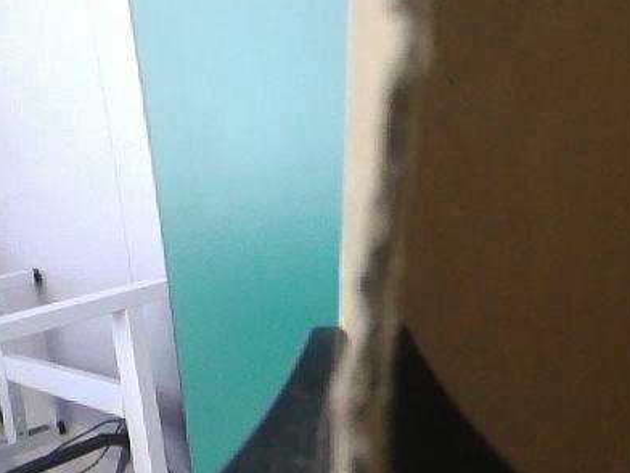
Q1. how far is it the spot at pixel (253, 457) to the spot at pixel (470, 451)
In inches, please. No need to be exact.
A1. 1

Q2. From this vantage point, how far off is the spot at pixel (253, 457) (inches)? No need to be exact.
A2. 3

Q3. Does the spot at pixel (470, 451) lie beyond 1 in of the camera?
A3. yep

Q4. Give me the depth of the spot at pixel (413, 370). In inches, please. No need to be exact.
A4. 4

